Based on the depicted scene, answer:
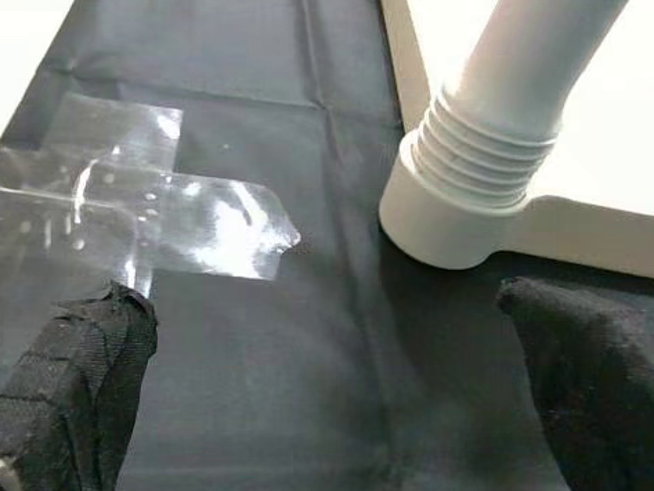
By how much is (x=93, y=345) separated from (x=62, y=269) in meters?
0.131

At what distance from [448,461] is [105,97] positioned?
220 mm

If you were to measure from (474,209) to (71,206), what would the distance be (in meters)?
0.156

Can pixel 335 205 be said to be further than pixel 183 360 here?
Yes

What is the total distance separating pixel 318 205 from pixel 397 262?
43 mm

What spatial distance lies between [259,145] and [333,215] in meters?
0.054

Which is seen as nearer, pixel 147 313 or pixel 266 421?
pixel 147 313

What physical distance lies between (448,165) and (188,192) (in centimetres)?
10.7

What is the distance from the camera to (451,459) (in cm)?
17.9

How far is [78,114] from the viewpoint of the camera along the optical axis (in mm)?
249

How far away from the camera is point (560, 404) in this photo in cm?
8.8

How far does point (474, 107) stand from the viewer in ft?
0.654

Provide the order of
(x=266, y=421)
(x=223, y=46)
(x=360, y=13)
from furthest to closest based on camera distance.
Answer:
1. (x=360, y=13)
2. (x=223, y=46)
3. (x=266, y=421)

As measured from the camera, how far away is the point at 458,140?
0.677ft

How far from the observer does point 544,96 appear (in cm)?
19.0

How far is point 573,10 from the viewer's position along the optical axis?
17.4cm

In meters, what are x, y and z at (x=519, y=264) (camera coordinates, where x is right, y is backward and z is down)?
(0.086, -0.255, 0.009)

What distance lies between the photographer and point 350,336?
0.665 feet

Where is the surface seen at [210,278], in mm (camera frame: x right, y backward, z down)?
(-44, -204, 12)

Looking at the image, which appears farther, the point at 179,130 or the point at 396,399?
the point at 179,130

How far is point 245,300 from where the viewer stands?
0.201m

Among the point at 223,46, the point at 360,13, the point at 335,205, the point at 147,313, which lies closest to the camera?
the point at 147,313

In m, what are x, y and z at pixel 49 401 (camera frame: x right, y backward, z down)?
(-0.033, -0.062, 0.018)
